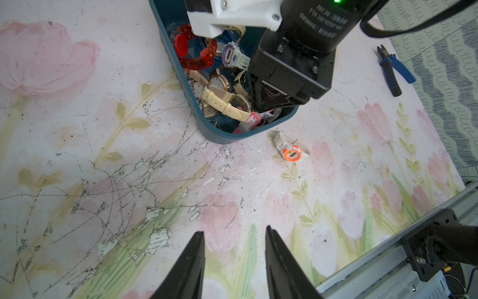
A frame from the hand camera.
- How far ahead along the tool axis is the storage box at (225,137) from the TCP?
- 11.7 centimetres
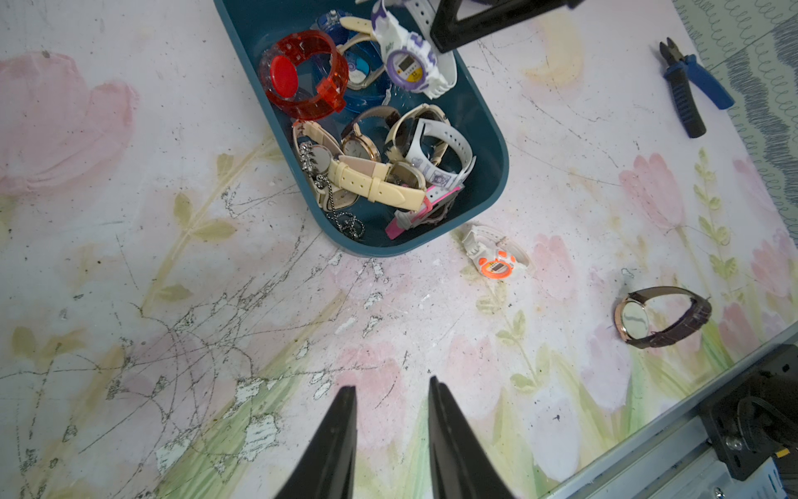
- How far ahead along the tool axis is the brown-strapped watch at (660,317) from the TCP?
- 18.6 centimetres
